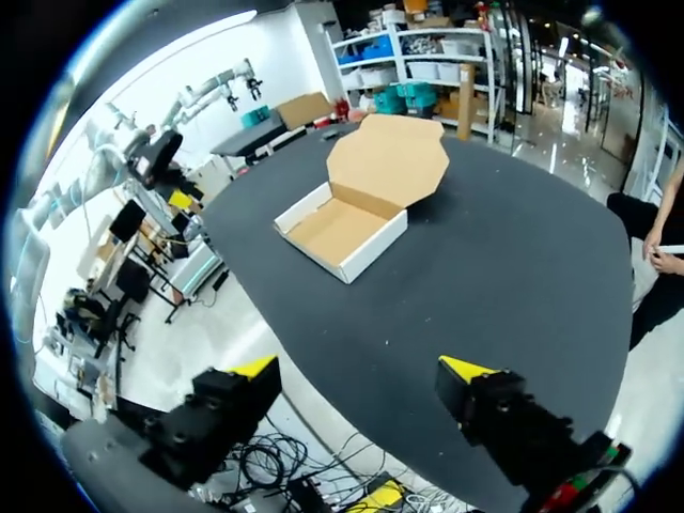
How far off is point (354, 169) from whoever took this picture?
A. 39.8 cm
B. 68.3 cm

A.

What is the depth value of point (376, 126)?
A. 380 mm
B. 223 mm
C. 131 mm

A.

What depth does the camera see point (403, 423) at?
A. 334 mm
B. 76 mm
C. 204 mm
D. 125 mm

C.

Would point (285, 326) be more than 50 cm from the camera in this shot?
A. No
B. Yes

A.

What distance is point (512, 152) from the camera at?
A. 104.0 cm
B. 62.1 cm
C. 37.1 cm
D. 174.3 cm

D.

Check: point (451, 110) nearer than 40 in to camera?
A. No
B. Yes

A.

